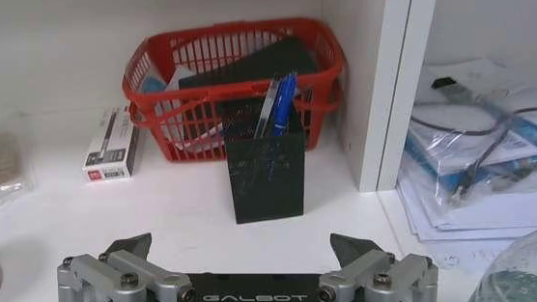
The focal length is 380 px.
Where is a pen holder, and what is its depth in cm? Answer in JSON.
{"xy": [265, 166], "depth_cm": 35.0}
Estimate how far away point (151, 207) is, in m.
0.429
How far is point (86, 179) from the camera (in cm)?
48.3
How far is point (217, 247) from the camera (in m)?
0.376
